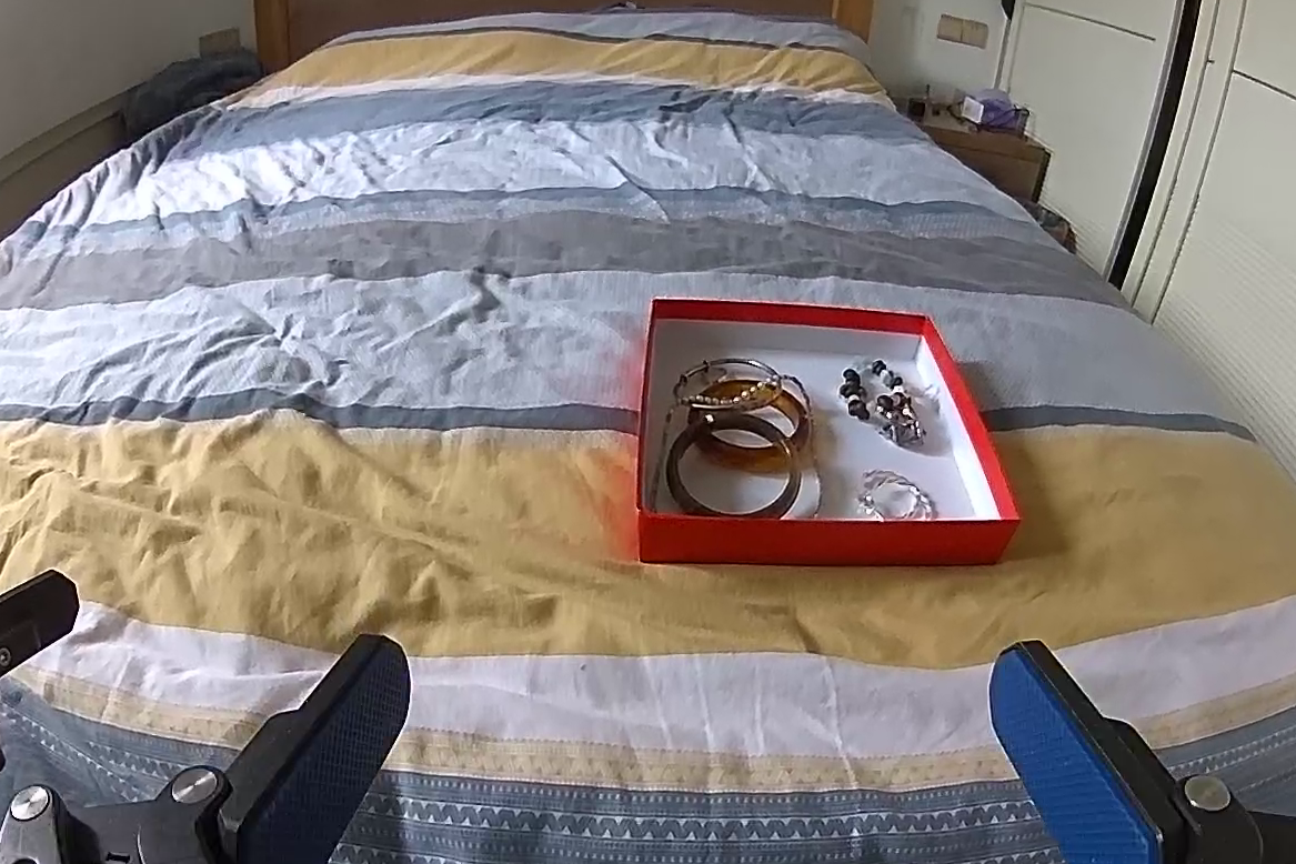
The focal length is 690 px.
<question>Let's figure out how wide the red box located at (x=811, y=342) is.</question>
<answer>The width across the red box located at (x=811, y=342) works out to 21.7 cm.</answer>
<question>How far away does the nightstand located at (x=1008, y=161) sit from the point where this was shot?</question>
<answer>The camera is separated from the nightstand located at (x=1008, y=161) by 167.6 cm.</answer>
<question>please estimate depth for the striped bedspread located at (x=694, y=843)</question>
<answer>The estimated depth of the striped bedspread located at (x=694, y=843) from the camera is 22.6 cm.</answer>
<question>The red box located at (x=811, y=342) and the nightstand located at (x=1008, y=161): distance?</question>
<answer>Measured point to point, the red box located at (x=811, y=342) and the nightstand located at (x=1008, y=161) are 158.8 cm apart.</answer>
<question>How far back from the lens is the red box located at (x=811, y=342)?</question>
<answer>The distance from the camera to the red box located at (x=811, y=342) comes out to 49.8 cm.</answer>
